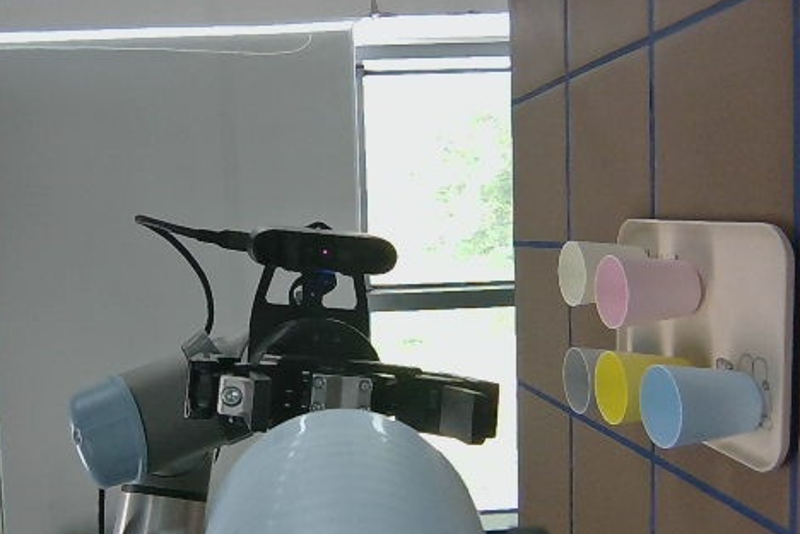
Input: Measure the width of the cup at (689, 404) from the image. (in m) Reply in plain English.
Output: I'd say 0.064 m.
